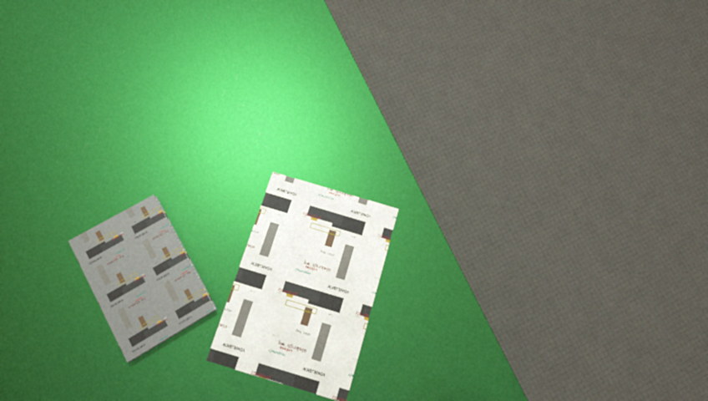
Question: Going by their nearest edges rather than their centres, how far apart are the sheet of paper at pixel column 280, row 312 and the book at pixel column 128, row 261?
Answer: approx. 0.4 inches

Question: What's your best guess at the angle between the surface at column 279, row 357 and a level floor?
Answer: approx. 0 degrees

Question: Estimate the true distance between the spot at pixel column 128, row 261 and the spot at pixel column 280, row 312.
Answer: approx. 9.3 inches

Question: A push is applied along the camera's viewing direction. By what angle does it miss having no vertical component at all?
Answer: approx. 77 degrees

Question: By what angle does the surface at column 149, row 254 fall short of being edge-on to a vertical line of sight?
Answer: approx. 90 degrees

